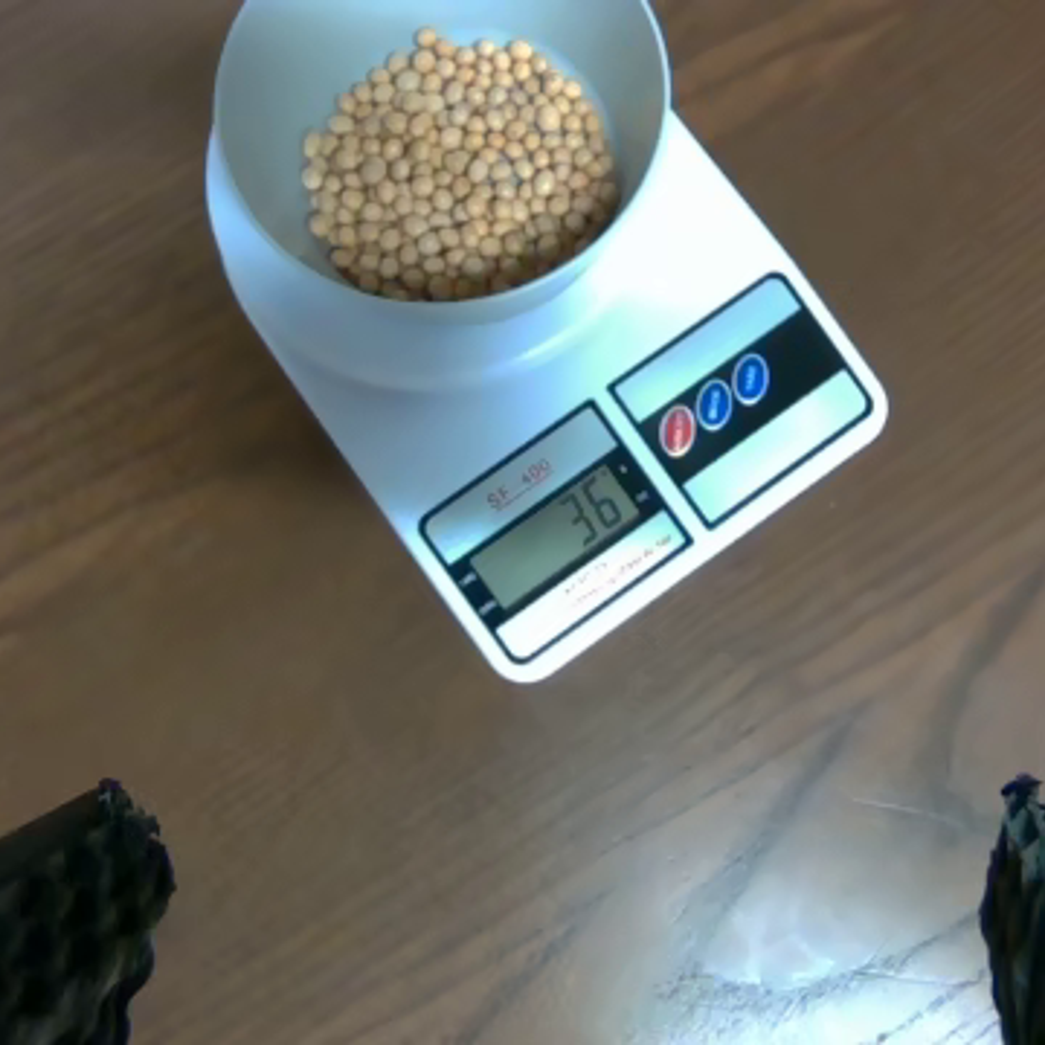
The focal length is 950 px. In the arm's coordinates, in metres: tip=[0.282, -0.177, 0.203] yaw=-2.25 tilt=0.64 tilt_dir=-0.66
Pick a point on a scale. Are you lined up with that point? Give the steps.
Scale: at (579, 433)
Where the gripper would land, going straight down: (586, 746)
Gap right in the picture ≈ -0.003 m
Gap up in the picture ≈ 0.096 m
Picture right, in the arm's axes = (cos(yaw), sin(yaw)) = (cos(-2.25), sin(-2.25)) = (-0.628, -0.778)
Picture up, in the arm's axes = (-sin(yaw), cos(yaw)) = (0.778, -0.628)
Move = gap right × picture right + gap up × picture up = -0.003 × (-0.628, -0.778) + 0.096 × (0.778, -0.628) = (0.077, -0.058) m
Goal = tip + move = (0.282, -0.177) + (0.077, -0.058) = (0.359, -0.235) m
Length of the move = √(0.077² + (-0.058)²) = 0.096 m
Lined up (within 0.02 m)? 0.096 ≥ 0.02, so no
